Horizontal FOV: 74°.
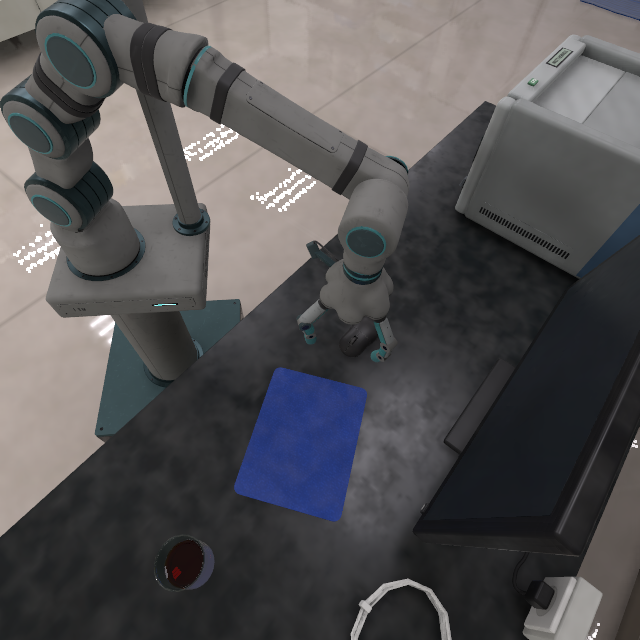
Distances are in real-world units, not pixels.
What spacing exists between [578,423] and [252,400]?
0.582 meters

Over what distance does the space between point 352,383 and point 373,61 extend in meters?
3.114

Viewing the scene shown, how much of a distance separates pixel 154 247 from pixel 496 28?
3.874 m

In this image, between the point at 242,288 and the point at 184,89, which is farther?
the point at 242,288

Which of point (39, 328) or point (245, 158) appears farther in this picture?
point (245, 158)

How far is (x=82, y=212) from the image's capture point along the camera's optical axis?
2.607 feet

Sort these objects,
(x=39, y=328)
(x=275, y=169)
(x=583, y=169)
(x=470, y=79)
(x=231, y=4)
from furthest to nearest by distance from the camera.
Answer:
(x=231, y=4) > (x=470, y=79) > (x=275, y=169) > (x=39, y=328) > (x=583, y=169)

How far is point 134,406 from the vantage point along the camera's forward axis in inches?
55.56

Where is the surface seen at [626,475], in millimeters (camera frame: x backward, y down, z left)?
(-1646, 603, -1188)

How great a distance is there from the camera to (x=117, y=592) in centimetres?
68.3

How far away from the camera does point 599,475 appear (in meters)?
0.385

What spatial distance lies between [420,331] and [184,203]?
1.982 feet

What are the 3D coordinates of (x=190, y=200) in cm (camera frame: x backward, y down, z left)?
(-95.5, -26.9, 29.1)

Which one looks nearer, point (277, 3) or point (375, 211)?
point (375, 211)

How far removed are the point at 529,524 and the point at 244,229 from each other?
205.6 centimetres

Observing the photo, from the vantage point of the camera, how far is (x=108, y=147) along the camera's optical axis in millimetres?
2557

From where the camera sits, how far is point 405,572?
28.04 inches

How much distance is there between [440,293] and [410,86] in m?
2.592

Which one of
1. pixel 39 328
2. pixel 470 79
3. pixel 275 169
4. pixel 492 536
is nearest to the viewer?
pixel 492 536

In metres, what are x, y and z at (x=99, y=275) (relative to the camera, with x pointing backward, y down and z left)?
(-0.943, -0.099, 0.489)

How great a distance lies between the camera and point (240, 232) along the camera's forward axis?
2.236 metres

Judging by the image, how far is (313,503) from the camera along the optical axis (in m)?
0.760

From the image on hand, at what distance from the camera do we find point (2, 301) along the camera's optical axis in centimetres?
195.8
